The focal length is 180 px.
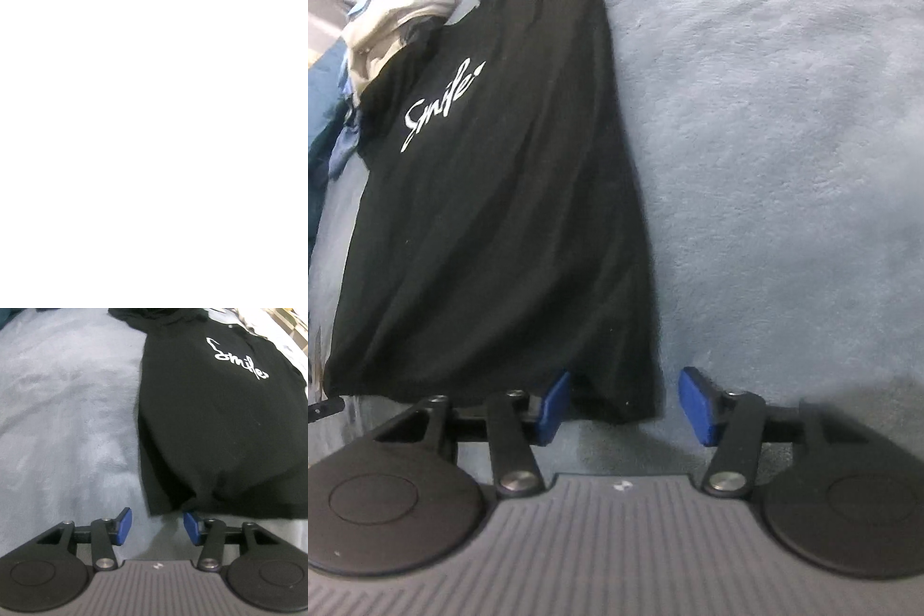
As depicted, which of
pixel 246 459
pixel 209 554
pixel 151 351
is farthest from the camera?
pixel 151 351

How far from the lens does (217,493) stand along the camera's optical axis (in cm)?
17.7

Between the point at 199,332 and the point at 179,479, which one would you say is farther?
the point at 199,332

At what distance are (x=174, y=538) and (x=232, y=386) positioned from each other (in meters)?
0.25

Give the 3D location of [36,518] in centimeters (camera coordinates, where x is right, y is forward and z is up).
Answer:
(-12.1, 14.3, -5.6)

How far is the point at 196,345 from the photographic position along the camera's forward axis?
11.06 inches

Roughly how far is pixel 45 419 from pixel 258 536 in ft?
0.79

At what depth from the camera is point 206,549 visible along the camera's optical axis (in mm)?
67

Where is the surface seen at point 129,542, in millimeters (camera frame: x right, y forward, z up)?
(-25, 160, -79)

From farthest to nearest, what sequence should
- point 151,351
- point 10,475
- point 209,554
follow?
point 151,351 > point 10,475 > point 209,554

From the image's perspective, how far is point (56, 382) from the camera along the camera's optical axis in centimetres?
21.0

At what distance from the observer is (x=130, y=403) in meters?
0.22

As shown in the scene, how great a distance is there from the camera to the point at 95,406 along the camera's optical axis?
8.12 inches

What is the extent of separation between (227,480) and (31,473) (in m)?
0.22

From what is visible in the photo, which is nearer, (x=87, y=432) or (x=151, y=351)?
(x=87, y=432)

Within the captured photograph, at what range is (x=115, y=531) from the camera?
0.09 metres

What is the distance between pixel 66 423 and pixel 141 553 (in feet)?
0.55

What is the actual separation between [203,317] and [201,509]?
470 mm

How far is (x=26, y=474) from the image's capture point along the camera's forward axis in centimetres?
15.7

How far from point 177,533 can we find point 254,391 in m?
0.27

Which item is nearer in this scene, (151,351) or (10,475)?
(10,475)

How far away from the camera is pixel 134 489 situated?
181 mm

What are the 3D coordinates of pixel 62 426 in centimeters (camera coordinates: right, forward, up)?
(-10.8, 18.7, 4.2)
